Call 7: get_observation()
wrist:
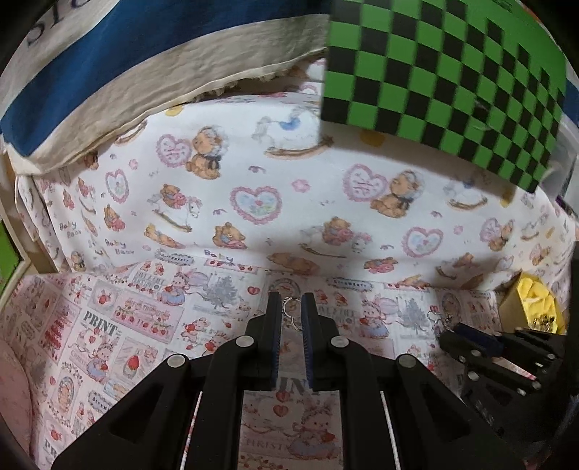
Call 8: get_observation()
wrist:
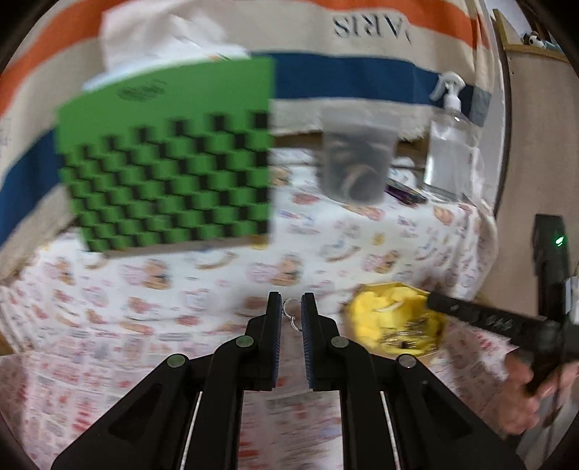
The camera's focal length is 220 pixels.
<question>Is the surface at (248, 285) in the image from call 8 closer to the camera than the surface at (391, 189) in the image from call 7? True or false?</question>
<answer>false</answer>
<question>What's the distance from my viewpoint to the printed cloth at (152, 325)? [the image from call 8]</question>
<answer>8.6 inches</answer>
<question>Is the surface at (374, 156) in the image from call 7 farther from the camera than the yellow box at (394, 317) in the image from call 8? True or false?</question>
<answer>false</answer>
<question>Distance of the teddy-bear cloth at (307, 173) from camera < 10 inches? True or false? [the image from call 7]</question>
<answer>true</answer>
